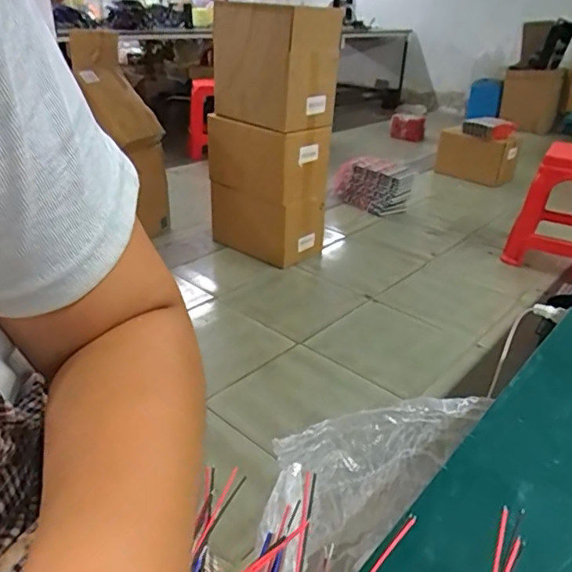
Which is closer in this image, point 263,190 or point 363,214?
point 263,190

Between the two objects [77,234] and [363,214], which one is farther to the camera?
[363,214]

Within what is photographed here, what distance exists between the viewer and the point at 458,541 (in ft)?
0.87

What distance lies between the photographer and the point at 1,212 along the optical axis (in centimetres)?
19.7

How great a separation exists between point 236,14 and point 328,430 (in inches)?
59.64

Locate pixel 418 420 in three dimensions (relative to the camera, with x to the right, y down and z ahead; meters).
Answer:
(0.121, 0.122, 0.469)

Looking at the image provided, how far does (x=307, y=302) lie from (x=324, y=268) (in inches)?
12.08

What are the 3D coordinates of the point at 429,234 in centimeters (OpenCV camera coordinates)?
(60.1, -21.6, 217.1)

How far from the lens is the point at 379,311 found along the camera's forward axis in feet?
5.63

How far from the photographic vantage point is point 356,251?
210.0 centimetres

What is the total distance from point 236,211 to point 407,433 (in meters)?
1.58

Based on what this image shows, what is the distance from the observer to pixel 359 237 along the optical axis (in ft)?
7.14

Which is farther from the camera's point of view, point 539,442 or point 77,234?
point 539,442

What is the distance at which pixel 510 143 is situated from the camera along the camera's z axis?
2.48m

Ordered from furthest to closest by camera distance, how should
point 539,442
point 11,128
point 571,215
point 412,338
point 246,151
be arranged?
point 571,215
point 246,151
point 412,338
point 539,442
point 11,128

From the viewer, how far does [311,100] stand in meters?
1.68

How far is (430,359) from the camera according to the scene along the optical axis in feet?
4.96

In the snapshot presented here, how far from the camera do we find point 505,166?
2468 millimetres

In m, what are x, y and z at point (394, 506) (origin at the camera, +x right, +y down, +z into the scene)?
(0.112, 0.228, 0.533)

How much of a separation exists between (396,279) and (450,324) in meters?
0.29

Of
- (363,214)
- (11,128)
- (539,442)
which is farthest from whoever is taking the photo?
(363,214)

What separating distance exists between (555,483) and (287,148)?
5.026 feet

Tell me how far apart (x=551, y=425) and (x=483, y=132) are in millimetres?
2502
